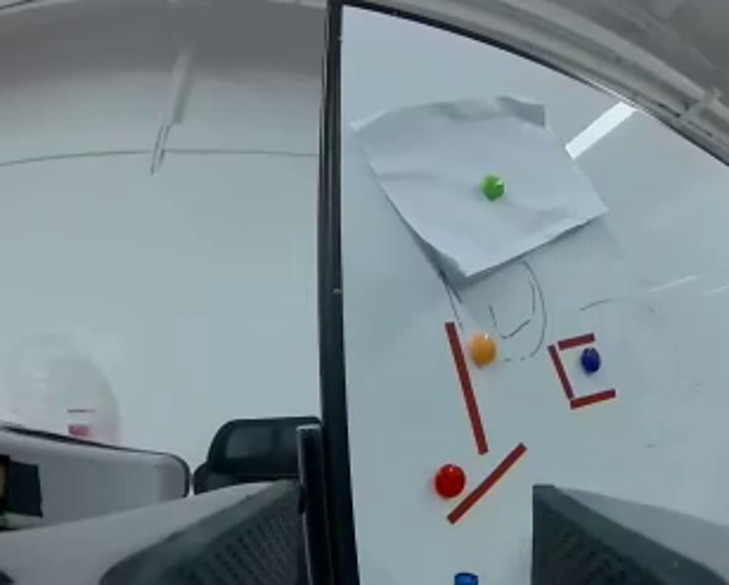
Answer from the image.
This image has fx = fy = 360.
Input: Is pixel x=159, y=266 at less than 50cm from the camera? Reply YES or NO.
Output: NO.
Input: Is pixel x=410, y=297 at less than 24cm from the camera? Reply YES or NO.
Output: NO.
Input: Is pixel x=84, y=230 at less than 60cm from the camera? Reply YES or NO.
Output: NO.
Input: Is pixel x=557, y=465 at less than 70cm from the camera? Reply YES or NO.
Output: YES.
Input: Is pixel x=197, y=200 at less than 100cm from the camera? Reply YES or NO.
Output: NO.
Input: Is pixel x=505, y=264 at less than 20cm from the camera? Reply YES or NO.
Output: NO.
